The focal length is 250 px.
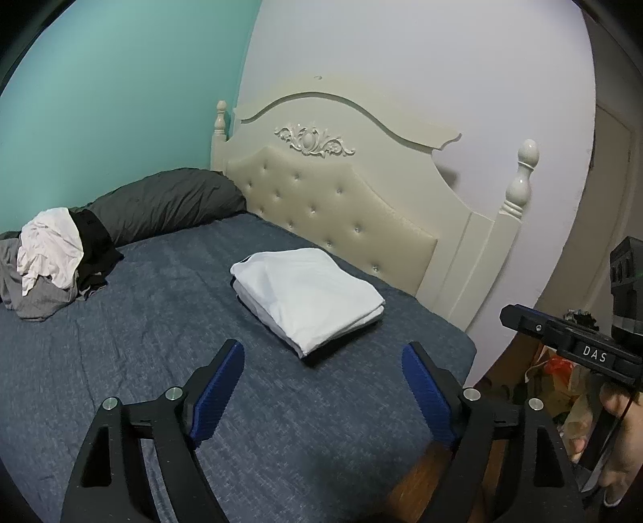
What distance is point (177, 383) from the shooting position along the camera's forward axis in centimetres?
39.4

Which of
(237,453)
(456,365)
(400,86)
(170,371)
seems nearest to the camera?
(237,453)

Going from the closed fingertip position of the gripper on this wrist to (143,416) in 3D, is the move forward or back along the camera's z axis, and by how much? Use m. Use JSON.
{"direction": "back", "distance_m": 0.072}

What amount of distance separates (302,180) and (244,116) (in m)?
0.466

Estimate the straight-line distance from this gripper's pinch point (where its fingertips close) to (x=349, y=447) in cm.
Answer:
33.7

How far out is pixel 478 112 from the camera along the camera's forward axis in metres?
0.471

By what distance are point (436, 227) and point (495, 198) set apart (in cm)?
20.2

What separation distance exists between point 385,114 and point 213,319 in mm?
695

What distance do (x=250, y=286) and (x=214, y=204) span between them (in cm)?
54.7

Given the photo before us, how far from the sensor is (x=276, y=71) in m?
0.829

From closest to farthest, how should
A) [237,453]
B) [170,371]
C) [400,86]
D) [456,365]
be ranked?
[237,453]
[170,371]
[456,365]
[400,86]

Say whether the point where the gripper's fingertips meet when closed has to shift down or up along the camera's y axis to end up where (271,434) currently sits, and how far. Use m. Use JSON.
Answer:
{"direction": "down", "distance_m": 0.242}

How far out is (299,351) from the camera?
44.1cm

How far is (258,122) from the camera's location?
2.838 ft

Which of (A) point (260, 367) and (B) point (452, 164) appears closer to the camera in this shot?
(A) point (260, 367)

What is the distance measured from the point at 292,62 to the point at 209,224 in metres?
0.788

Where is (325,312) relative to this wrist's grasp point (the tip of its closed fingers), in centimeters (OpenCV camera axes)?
(0.4, 4.6, 35.5)

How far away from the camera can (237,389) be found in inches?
16.50

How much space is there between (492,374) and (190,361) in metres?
1.357

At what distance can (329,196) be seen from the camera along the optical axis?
0.768m

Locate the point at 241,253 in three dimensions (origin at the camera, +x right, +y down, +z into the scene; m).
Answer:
(-0.279, -0.062, 0.812)

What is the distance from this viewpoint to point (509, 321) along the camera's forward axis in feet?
0.504

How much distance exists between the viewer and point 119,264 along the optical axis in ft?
2.131

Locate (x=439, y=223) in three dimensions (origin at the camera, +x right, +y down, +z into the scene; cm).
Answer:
(30.4, -12.7, 59.2)

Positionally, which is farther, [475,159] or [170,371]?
[475,159]

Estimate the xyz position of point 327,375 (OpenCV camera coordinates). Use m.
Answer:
(0.008, 0.209, 0.470)
